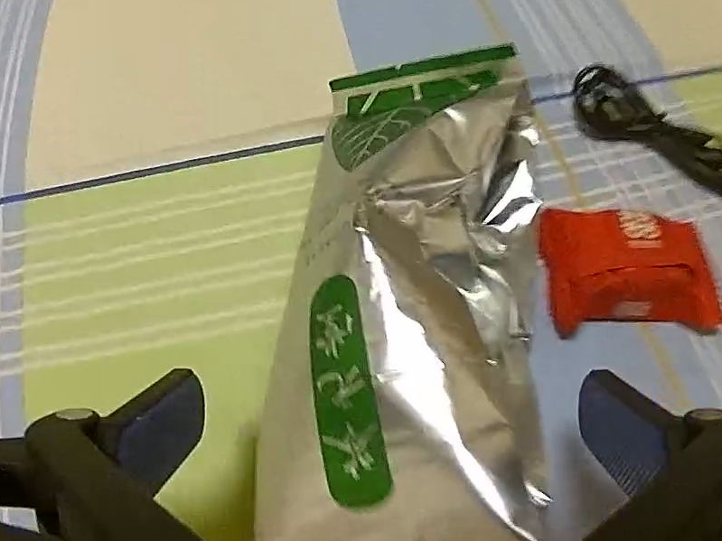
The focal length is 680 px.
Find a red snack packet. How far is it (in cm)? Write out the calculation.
Position in the image: (623, 266)
Endpoints: (629, 210), (634, 320)
Size in the image = √((634 - 629)² + (320 - 210)²) = 110 px
Actual size ≈ 3.8 cm
Distance = focal length · actual size / size in the image = 680 · 3.8 / 110 = 23.5 cm
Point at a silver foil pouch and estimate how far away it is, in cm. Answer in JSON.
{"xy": [398, 425], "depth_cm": 11.5}
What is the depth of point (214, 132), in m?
0.27
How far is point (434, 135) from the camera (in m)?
0.14
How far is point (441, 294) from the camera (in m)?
0.12
